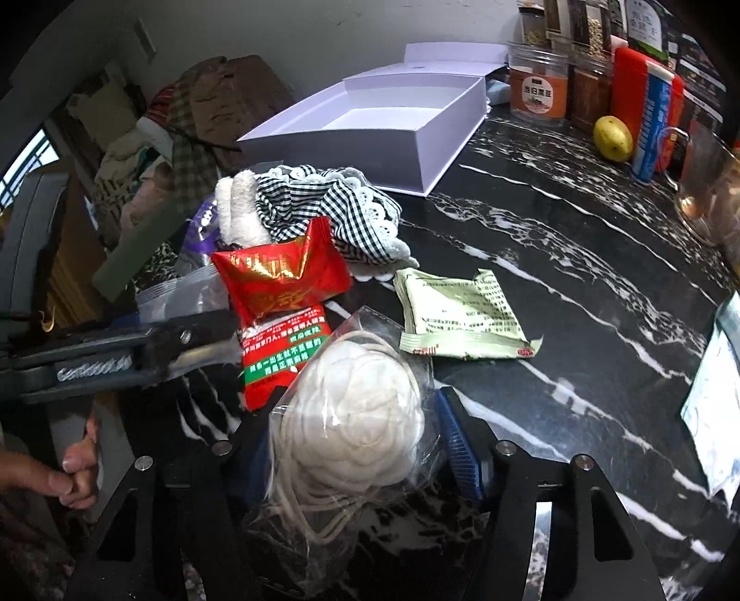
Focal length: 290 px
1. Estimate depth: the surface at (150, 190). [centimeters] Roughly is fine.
around 74 centimeters
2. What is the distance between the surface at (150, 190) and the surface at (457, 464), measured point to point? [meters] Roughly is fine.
around 1.17 meters
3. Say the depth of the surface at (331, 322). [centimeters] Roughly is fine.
around 16 centimeters
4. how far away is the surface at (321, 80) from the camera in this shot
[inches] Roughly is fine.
around 25 inches
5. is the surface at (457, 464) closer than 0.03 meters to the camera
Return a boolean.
false
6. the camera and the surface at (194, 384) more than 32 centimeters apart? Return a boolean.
false
